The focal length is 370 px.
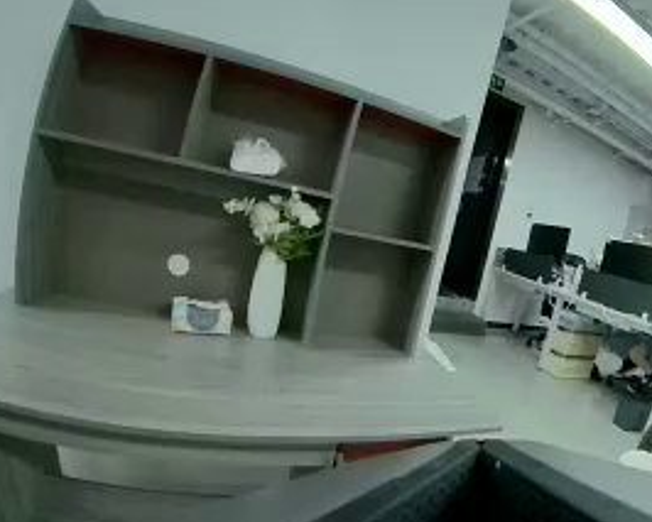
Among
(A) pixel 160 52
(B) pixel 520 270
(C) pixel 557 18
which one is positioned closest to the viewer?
(A) pixel 160 52

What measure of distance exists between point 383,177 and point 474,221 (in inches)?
137.57

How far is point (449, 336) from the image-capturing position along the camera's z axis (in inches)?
133.96

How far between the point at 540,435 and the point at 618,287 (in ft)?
4.11

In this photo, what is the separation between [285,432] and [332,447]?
0.324 feet

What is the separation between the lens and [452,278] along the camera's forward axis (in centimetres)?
429.9

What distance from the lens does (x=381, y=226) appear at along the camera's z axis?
92.4 centimetres

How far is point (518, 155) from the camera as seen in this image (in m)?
3.61

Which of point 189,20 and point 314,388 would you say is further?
point 189,20

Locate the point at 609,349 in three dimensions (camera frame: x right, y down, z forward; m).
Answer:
(2.363, 0.798, 2.482)

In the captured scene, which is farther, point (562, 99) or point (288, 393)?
point (562, 99)

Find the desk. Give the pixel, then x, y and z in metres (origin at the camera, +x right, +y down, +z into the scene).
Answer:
(185, 376), at (-0.237, 0.183, 0.628)

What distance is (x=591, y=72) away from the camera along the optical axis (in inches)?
95.27

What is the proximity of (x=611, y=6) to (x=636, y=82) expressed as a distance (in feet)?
5.60

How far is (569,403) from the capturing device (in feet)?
7.07

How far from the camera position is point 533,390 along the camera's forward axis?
2356 millimetres

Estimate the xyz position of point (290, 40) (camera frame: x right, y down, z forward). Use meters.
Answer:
(-0.108, -0.495, 0.815)

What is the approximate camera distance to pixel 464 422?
22.56 inches
